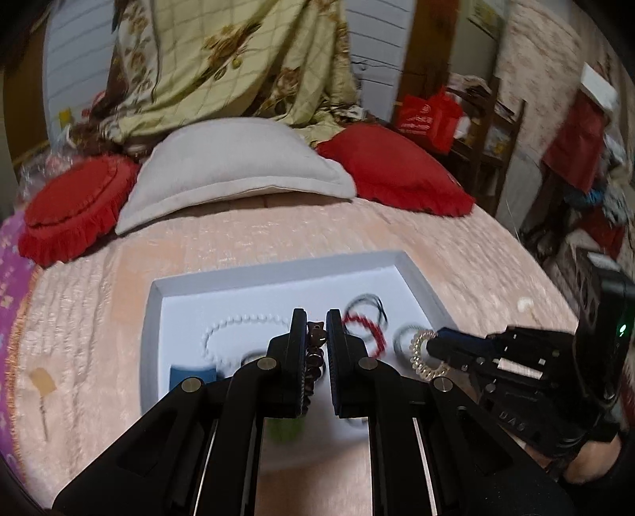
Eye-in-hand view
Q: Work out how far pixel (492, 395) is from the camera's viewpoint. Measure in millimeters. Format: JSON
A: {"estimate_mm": 100}
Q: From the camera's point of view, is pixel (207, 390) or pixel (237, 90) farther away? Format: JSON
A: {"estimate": "pixel (237, 90)"}
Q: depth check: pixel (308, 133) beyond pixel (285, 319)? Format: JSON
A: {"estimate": true}
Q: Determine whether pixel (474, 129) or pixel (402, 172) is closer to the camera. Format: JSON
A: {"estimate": "pixel (402, 172)"}
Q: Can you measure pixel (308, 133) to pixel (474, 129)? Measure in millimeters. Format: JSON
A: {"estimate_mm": 824}
